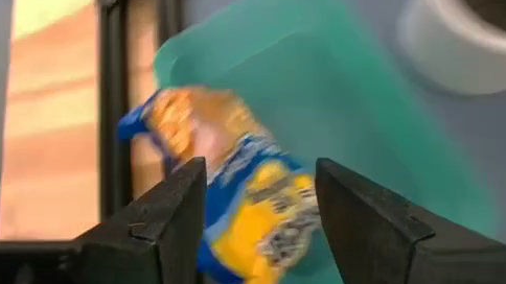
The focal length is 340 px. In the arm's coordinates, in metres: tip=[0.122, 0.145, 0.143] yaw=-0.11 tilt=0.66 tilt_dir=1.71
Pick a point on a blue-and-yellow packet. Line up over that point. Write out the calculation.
Blue-and-yellow packet: at (238, 198)
Going straight down, the gripper lands at: (274, 184)
Gap right in the image ~ -0.014 m
Gap up in the image ~ -0.007 m
Image right, in the arm's axes = (cos(yaw), sin(yaw)) = (cos(-0.11), sin(-0.11)) = (0.994, -0.110)
Image up, in the arm's axes = (-sin(yaw), cos(yaw)) = (0.110, 0.994)
Move = gap right * image right + gap up * image up = -0.014 * (0.994, -0.110) + (-0.007) * (0.110, 0.994) = (-0.015, -0.005) m
Target = tip + move = (0.122, 0.145) + (-0.015, -0.005) = (0.107, 0.140) m
Length of the move = sqrt((-0.015)**2 + (-0.005)**2) = 0.016 m
Lined up to begin with (within 0.02 m)? 0.016 < 0.02, so yes
